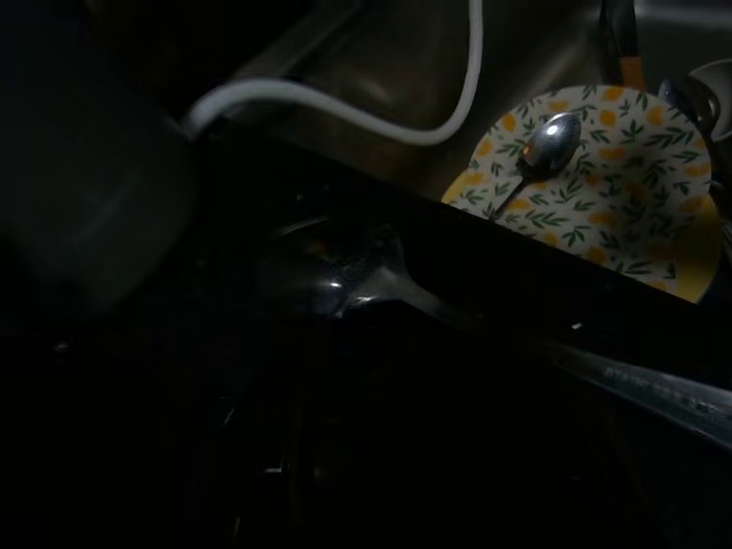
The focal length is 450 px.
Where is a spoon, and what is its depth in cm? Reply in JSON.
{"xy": [550, 149], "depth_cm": 37.0}
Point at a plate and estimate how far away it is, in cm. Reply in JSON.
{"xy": [631, 189], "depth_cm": 34.5}
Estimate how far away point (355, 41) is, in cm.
32.3
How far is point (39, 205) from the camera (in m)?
0.129
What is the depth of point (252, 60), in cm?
28.8
